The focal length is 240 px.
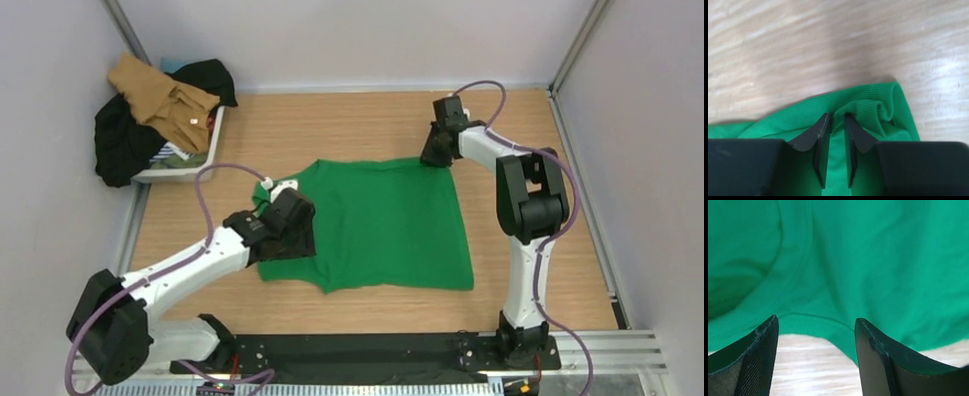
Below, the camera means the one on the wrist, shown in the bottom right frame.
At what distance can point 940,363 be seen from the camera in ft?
0.26

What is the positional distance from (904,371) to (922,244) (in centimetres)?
16.8

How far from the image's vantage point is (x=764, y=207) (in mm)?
174

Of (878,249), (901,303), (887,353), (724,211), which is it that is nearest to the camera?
(887,353)

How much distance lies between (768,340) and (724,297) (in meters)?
0.10

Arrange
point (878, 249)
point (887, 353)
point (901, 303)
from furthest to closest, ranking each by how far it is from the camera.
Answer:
point (901, 303) > point (878, 249) > point (887, 353)

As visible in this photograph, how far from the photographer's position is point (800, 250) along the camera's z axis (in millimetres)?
191

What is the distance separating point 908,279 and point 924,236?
1.58 inches

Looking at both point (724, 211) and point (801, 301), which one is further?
point (801, 301)

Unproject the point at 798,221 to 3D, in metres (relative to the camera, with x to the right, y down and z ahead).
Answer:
(-0.031, -0.059, 0.181)

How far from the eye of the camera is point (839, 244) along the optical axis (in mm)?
195

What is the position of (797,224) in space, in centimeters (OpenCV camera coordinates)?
(-3.2, -5.7, 18.2)

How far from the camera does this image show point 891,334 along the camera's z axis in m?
0.24

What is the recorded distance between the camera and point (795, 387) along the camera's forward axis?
244mm

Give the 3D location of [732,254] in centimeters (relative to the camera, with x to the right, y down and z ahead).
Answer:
(-8.3, -3.4, 18.1)

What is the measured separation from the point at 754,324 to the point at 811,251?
77 mm

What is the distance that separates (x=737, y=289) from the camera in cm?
19.0

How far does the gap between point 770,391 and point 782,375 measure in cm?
2.3

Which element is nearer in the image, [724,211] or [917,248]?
[724,211]

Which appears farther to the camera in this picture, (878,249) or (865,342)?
(878,249)

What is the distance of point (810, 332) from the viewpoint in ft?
0.73

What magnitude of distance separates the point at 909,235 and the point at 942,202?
3.7 centimetres

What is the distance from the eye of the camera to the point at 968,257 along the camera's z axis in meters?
0.23
